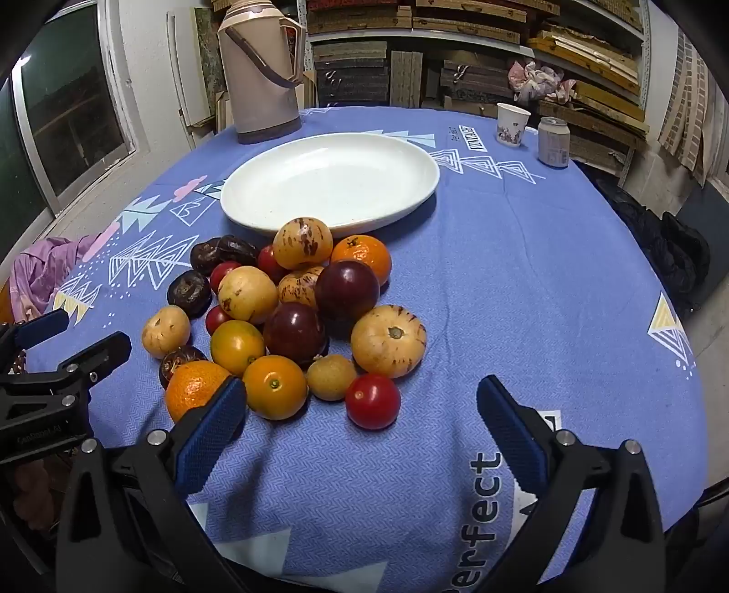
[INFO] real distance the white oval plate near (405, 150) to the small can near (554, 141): 29.8 cm
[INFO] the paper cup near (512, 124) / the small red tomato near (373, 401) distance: 56.6 cm
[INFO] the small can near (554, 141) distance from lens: 35.0 cm
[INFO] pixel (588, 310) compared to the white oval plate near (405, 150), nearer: pixel (588, 310)
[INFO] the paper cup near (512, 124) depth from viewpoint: 41.0 cm
